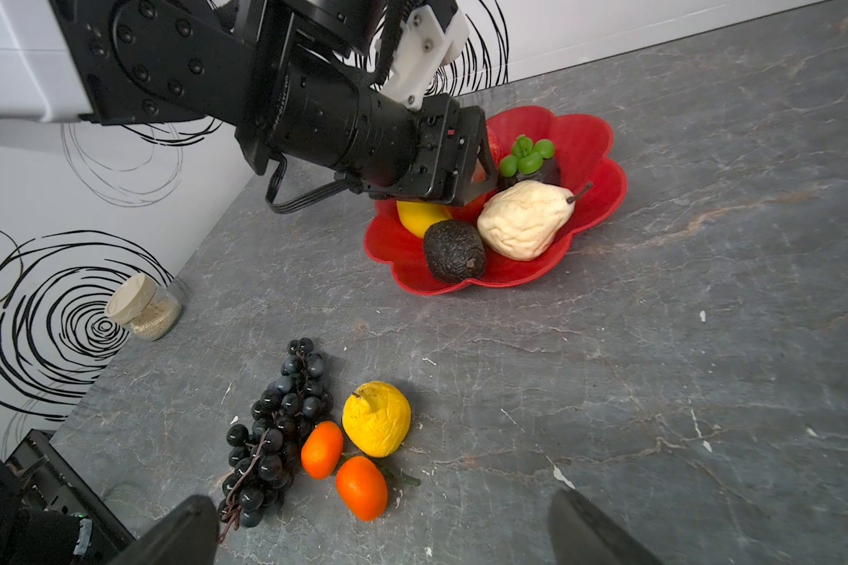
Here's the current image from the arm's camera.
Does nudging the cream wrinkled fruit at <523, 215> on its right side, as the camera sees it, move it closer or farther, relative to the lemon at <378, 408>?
closer
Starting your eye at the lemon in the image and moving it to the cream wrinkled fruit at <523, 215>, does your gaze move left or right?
right
